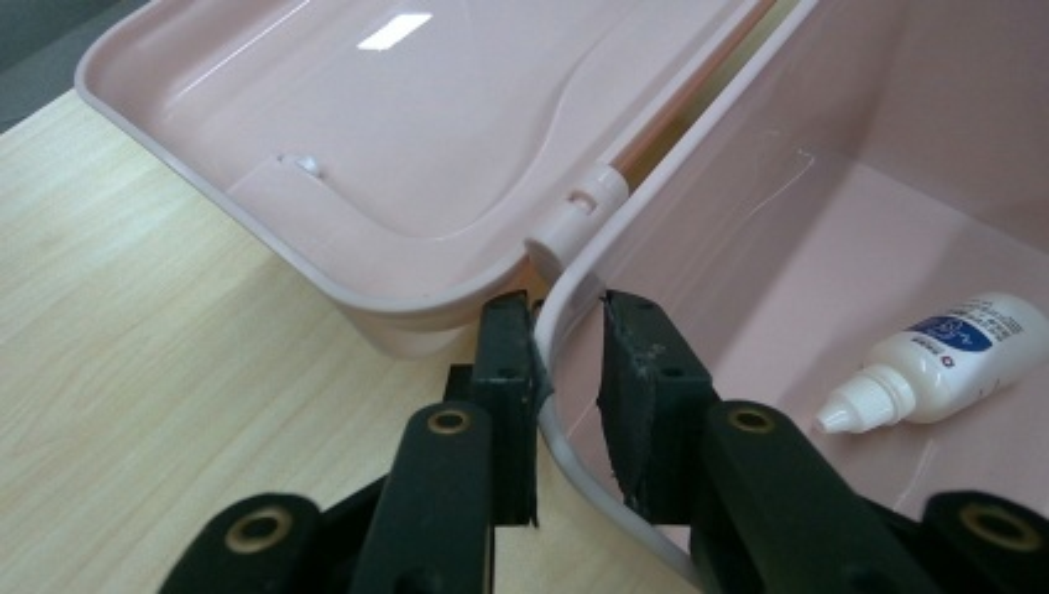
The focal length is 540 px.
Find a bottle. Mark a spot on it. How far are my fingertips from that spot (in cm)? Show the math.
Where the fingertips would meet: pixel (570, 333), depth ≈ 11.4 cm
Bottle: pixel (966, 352), depth ≈ 17.8 cm
Forward = object depth - fingertip depth = 17.8 - 11.4 = 6.4 cm
Right of the fingertips ≈ 13.8 cm
Down from the fingertips ≈ 1.1 cm
Straight-line distance = √(forward² + right² + down²) = √(6.4² + 13.8² + 1.1²) = 15.3 cm
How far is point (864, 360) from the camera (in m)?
0.204
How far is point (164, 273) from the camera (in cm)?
23.8
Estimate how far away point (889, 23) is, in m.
0.193
